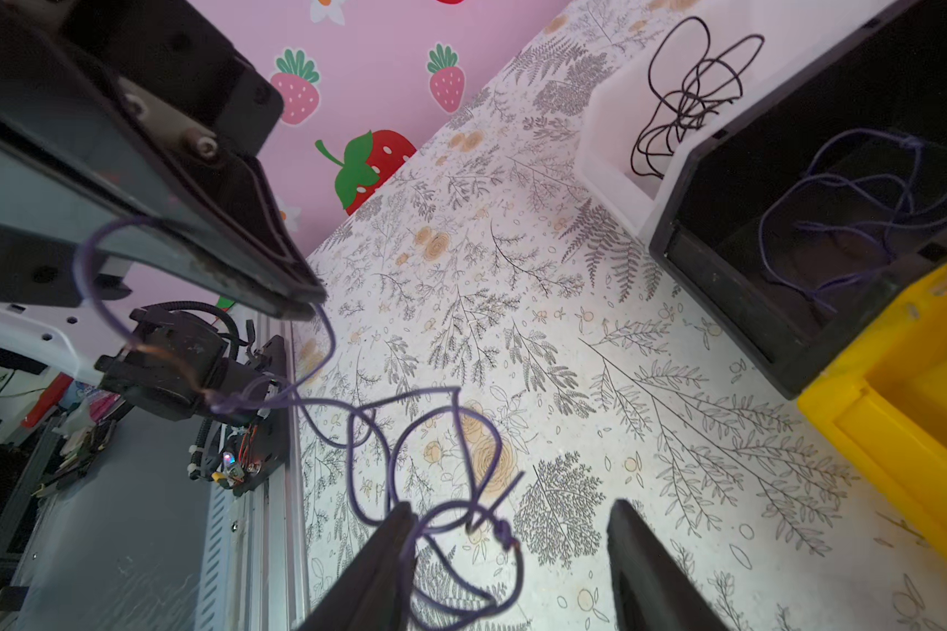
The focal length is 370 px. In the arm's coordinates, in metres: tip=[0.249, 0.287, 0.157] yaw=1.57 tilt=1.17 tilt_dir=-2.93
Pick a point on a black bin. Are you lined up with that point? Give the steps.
Black bin: pixel (726, 299)
Going straight down, the gripper lands at: (634, 578)
Offset right in the image ~ 0.082 m
Offset up in the image ~ 0.118 m
Image right, in the arm's axes = (cos(yaw), sin(yaw)) = (cos(1.57), sin(1.57)) = (0.001, 1.000)
Image up, in the arm's axes = (-sin(yaw), cos(yaw)) = (-1.000, 0.001)
Move = offset right * image right + offset up * image up = 0.082 * (0.001, 1.000) + 0.118 * (-1.000, 0.001) = (-0.118, 0.082) m
New position = tip + move = (0.249, 0.287) + (-0.118, 0.082) = (0.131, 0.369) m
Length of the move = sqrt((-0.118)**2 + 0.082**2) = 0.144 m
Lined up (within 0.02 m)? 0.144 >= 0.02, so no
